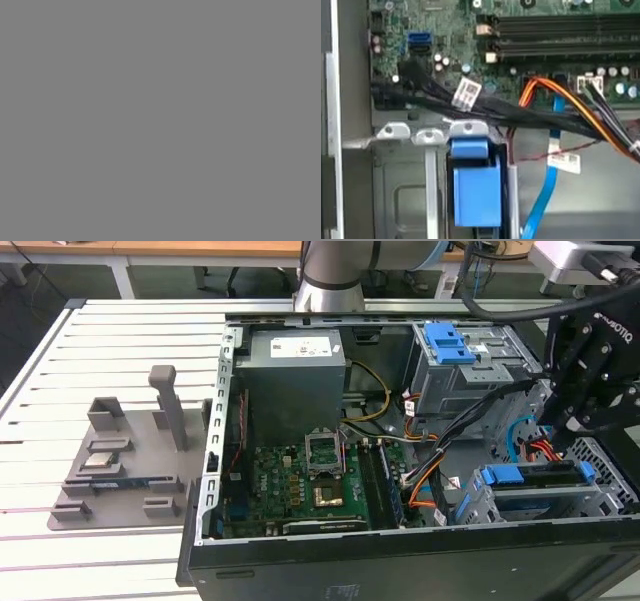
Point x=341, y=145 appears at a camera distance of 200 mm.
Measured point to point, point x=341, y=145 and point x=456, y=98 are 97 mm apart.
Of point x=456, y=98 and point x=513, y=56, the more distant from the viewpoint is point x=513, y=56.
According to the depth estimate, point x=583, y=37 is 340 mm from the camera.
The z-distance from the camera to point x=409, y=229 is 363 mm.
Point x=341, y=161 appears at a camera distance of 199 mm.
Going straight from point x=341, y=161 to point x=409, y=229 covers 178 mm.
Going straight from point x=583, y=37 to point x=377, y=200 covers 203 mm.
